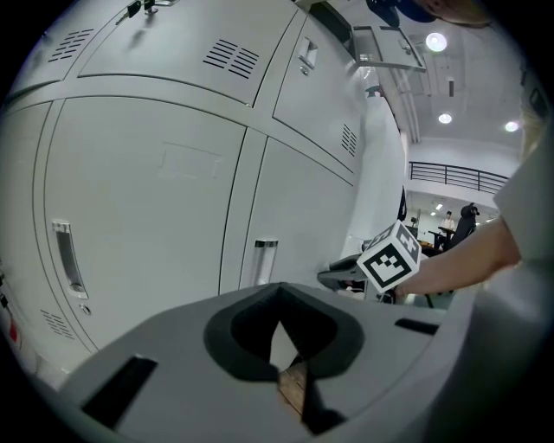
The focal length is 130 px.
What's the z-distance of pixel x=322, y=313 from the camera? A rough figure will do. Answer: Roughly 6 centimetres from the viewpoint.
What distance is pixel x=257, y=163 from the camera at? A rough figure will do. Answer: Close to 16 centimetres.
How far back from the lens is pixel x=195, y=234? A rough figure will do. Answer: That's 14 centimetres.
